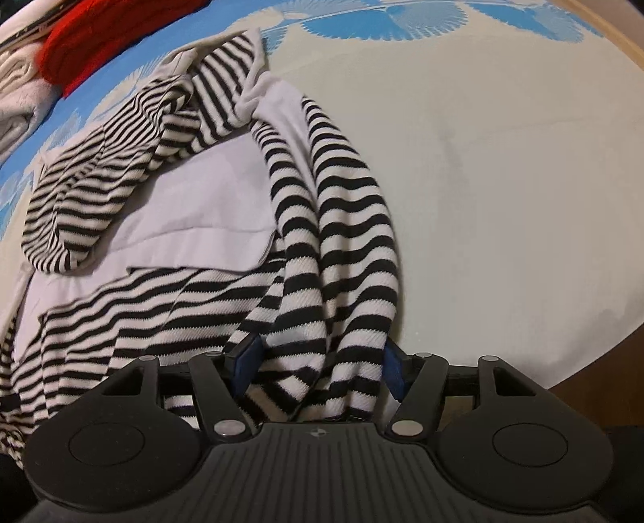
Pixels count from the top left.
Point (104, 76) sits fifty-one centimetres from the camera.
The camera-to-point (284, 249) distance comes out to eighteen centimetres.
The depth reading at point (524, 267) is sixteen centimetres.
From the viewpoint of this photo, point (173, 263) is nineteen centimetres away.
